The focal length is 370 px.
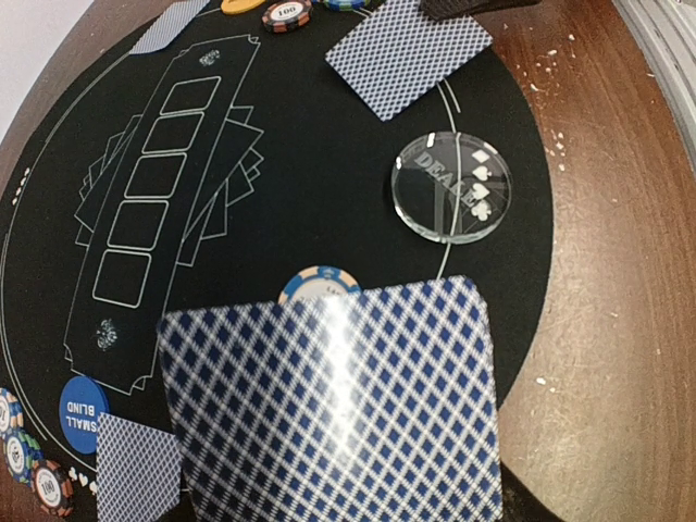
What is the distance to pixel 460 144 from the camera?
0.586ft

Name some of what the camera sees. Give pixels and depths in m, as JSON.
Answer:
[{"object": "striped chip", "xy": [319, 285], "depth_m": 0.162}]

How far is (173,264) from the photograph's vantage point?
0.189 metres

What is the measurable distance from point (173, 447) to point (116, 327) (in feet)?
0.260

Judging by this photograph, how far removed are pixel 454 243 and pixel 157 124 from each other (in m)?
0.225

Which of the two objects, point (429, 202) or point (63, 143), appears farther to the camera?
point (63, 143)

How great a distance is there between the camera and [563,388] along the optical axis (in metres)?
0.143

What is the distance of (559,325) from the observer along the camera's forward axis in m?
0.152

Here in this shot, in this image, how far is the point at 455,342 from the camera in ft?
0.218

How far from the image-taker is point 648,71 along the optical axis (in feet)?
0.616

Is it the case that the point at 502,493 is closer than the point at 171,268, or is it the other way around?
the point at 502,493

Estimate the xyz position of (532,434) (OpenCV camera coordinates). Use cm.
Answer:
(7.8, 7.2, 14.0)

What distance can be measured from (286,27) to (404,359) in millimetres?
269

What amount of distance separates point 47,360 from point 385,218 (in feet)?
0.805

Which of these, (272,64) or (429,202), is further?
(272,64)

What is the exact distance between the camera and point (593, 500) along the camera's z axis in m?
0.124

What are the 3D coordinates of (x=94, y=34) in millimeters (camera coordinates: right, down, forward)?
(-349, -315, 326)

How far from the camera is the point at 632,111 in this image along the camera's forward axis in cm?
18.0
